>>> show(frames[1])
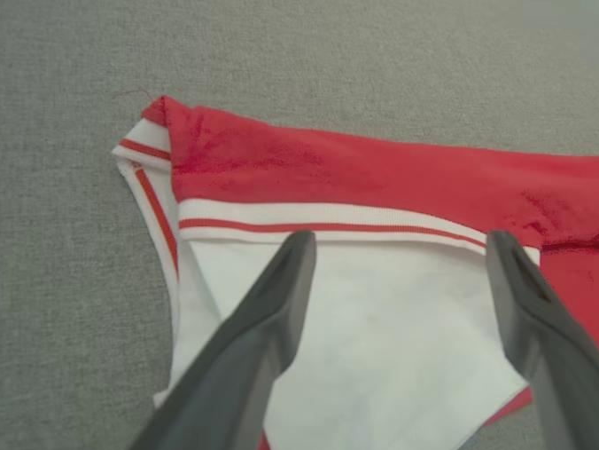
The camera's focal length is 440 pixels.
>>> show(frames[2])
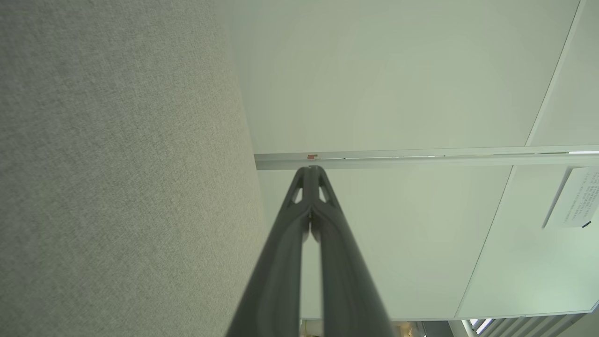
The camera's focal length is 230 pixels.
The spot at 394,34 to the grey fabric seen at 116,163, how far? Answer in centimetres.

71.4 cm

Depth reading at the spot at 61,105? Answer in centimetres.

12.9 cm

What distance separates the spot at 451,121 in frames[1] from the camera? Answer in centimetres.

27.3 cm

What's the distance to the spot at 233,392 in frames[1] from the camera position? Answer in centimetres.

7.2 cm

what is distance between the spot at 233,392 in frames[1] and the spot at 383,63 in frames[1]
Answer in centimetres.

26.8 cm

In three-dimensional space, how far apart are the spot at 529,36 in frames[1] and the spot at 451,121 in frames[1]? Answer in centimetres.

20.5 cm

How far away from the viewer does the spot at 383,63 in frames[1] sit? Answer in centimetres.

29.1 cm

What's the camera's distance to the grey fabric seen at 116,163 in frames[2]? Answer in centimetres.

16.5 cm

